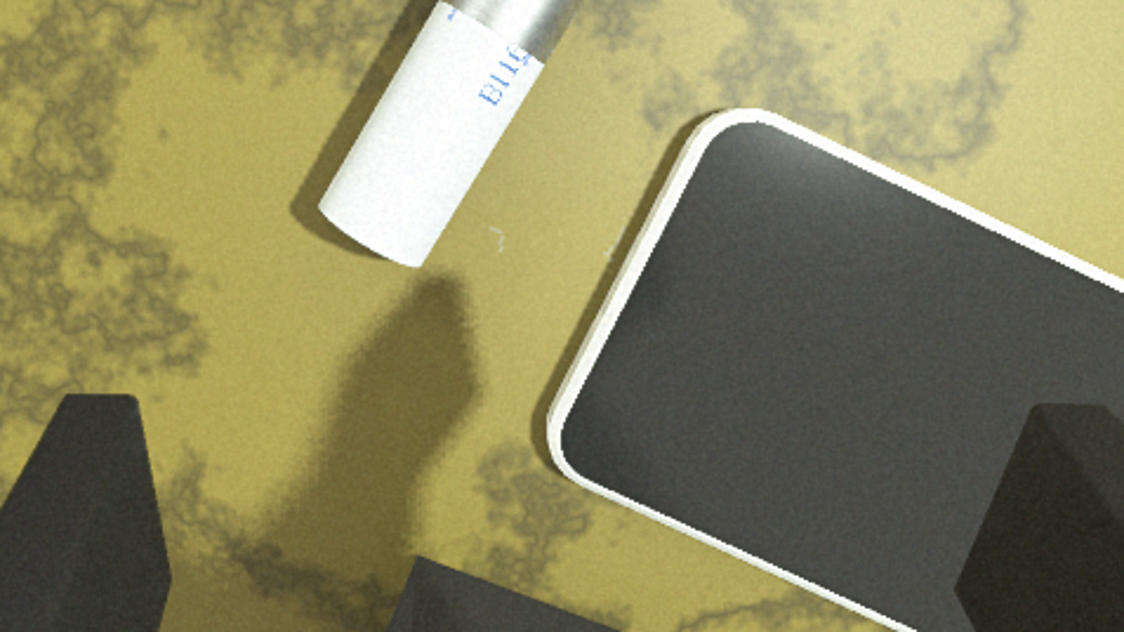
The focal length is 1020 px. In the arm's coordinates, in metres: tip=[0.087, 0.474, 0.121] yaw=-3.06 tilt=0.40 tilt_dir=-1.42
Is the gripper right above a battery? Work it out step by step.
Battery: pixel (479, 55)
Spot straight below the gripper: (510, 269)
Error right in the image: about -0.007 m
Error up in the image: about 0.039 m
Image right, in the arm's axes = (cos(yaw), sin(yaw)) = (cos(-3.06), sin(-3.06)) = (-0.997, -0.082)
Image up, in the arm's axes = (-sin(yaw), cos(yaw)) = (0.082, -0.997)
Move = error right * image right + error up * image up = -0.007 * (-0.997, -0.082) + 0.039 * (0.082, -0.997) = (0.010, -0.038) m
New position = tip + move = (0.087, 0.474) + (0.010, -0.038) = (0.097, 0.436) m
Distance to move = sqrt(0.010^2 + (-0.038)^2) = 0.039 m
Lined up (within 0.02 m)? 0.039 >= 0.02, so no
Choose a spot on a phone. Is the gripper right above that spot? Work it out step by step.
Phone: pixel (842, 369)
Spot straight below the gripper: (510, 269)
Error right in the image: about 0.059 m
Error up in the image: about -0.016 m
Image right, in the arm's axes = (cos(yaw), sin(yaw)) = (cos(-3.06), sin(-3.06)) = (-0.997, -0.082)
Image up, in the arm's axes = (-sin(yaw), cos(yaw)) = (0.082, -0.997)
Move = error right * image right + error up * image up = 0.059 * (-0.997, -0.082) + (-0.016) * (0.082, -0.997) = (-0.060, 0.011) m
New position = tip + move = (0.087, 0.474) + (-0.060, 0.011) = (0.027, 0.485) m
Distance to move = sqrt((-0.060)^2 + 0.011^2) = 0.061 m
Lined up (within 0.02 m)? 0.061 >= 0.02, so no
